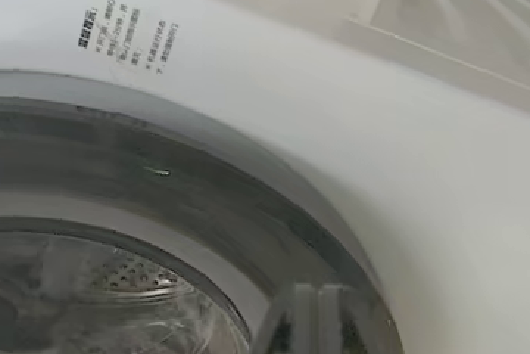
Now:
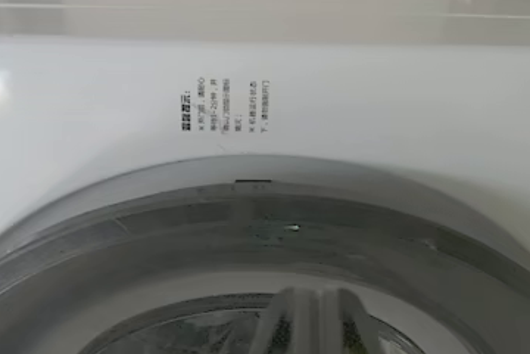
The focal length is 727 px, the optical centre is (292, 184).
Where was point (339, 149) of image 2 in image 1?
[225, 112]
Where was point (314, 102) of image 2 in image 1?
[216, 59]
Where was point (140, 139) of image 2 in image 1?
[30, 41]
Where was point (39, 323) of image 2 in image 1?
out of view
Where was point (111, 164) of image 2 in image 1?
out of view
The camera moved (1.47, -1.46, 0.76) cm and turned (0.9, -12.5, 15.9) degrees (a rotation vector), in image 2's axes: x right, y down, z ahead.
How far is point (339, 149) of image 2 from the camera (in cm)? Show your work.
Match in image 1: (225, 112)
Lens distortion: small
Corrected for the turn = (225, 112) rotated by (-0.9, 12.5, -15.9) degrees = (367, 122)
Disparity in x = 367 − 339 = 28 px
Pixels from centre = 367 − 292 = 75 px
Depth = (focal length × move right − pixels from centre × move ahead) ÷ disparity = (727 × 1.47 − 75 × 0.76) ÷ 28 = (1068.69 − 57) ÷ 28 = 1011.69 ÷ 28 = 36.1 cm
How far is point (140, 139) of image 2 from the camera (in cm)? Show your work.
Match in image 1: (30, 41)
Lens distortion: small
Corrected for the turn = (30, 41) rotated by (-0.9, 12.5, -15.9) degrees = (172, 112)
Disparity in x = 172 − 140 = 32 px
Pixels from centre = 172 − 292 = -120 px
Depth = (focal length × move right − pixels from centre × move ahead) ÷ disparity = (727 × 1.47 − (-120) × 0.76) ÷ 32 = (1068.69 − (-91.2)) ÷ 32 = 1159.89 ÷ 32 = 36.2 cm
